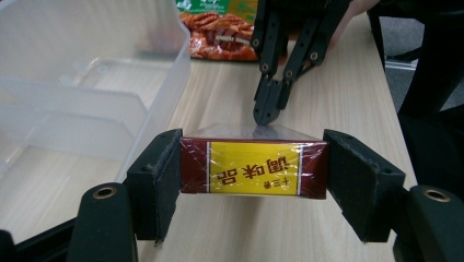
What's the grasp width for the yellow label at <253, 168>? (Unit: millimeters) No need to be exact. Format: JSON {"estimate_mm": 19}
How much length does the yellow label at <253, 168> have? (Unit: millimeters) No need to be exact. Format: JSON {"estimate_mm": 33}
